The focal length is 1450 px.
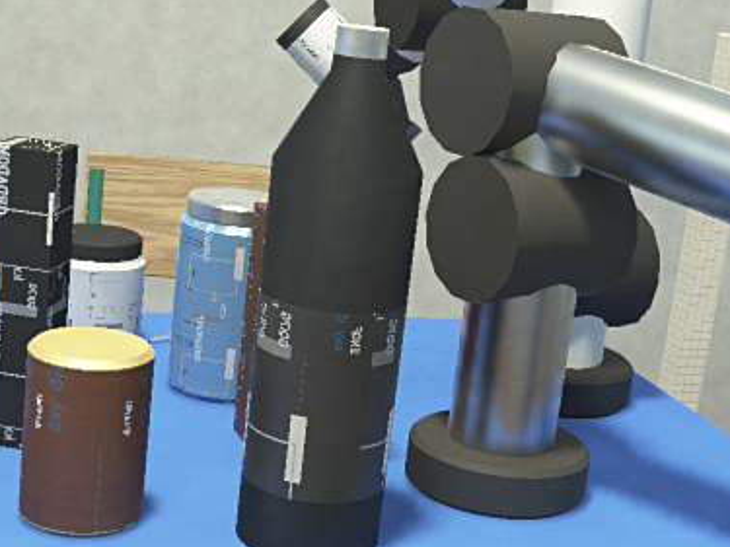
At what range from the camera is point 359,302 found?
32.23 inches

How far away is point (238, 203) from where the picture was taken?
109.2cm

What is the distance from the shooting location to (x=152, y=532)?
2.871 feet

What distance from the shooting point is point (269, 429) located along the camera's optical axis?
2.772 feet

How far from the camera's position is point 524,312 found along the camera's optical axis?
94.6cm

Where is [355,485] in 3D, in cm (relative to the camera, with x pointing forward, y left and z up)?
(85.0, 0.6, -12.4)

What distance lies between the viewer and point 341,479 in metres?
0.844

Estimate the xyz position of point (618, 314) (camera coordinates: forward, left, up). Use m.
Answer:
(1.192, -0.208, -0.034)

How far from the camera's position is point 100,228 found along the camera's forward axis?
1144mm

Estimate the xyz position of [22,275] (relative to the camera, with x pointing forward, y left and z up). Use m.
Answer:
(0.951, 0.223, -0.001)

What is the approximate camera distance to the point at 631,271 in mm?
1174

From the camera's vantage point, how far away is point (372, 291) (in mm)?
820
